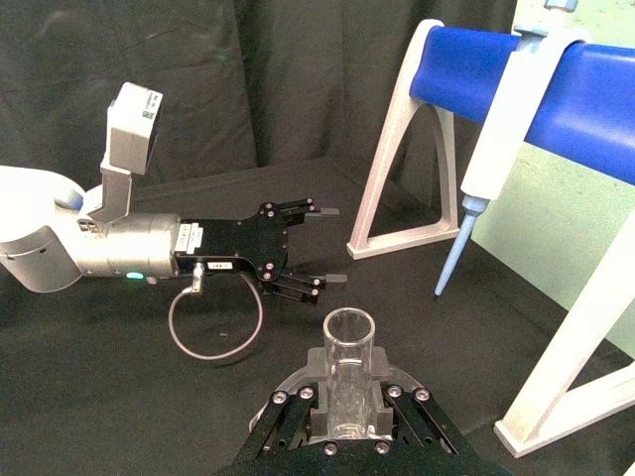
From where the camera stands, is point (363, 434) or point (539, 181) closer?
Point (363, 434)
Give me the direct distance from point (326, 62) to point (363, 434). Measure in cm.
Around 68.1 centimetres
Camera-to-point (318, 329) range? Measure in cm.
Around 40.9 centimetres
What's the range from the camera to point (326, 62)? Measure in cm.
Around 70.3 centimetres
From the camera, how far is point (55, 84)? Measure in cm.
Around 59.3 centimetres
